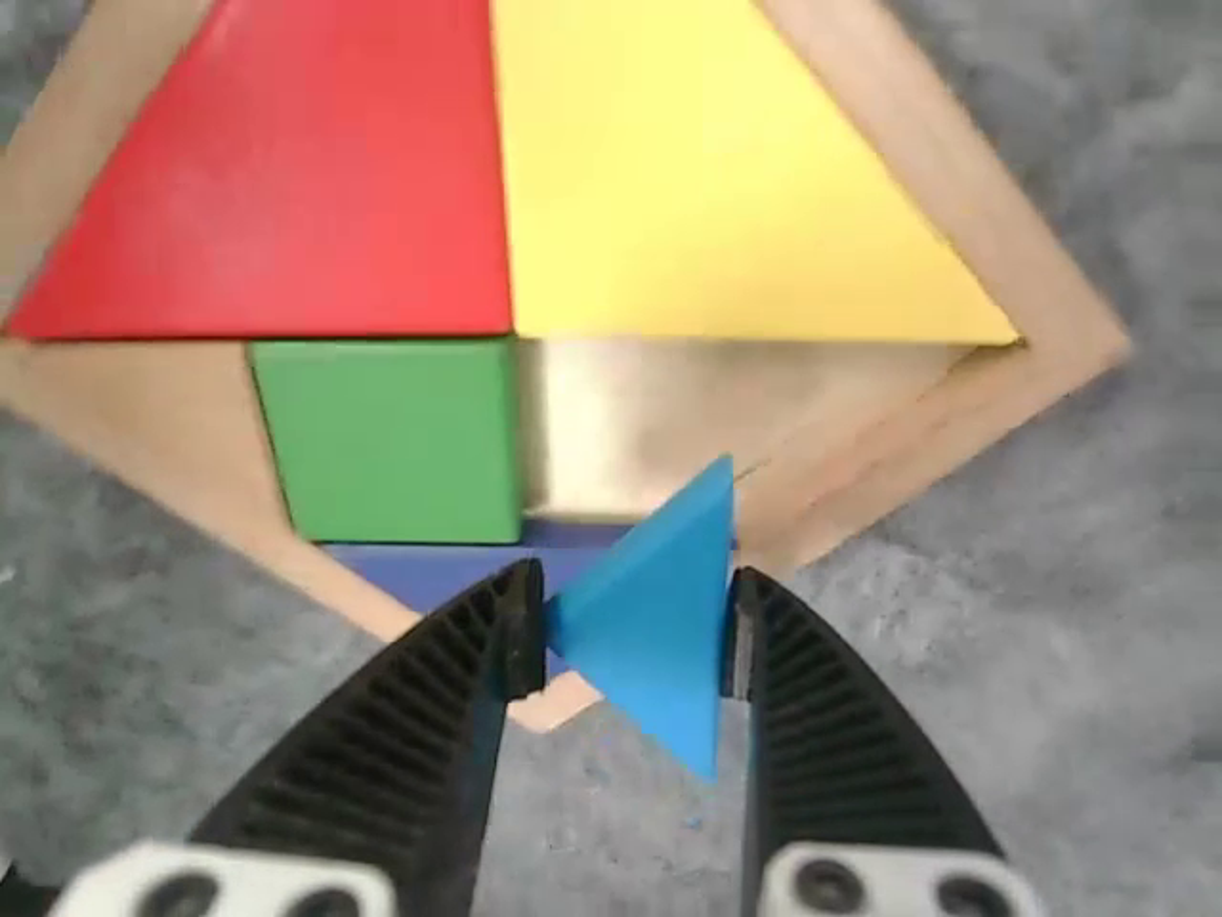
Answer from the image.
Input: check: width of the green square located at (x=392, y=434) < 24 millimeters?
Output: nope
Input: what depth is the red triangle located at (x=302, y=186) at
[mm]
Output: 109 millimeters
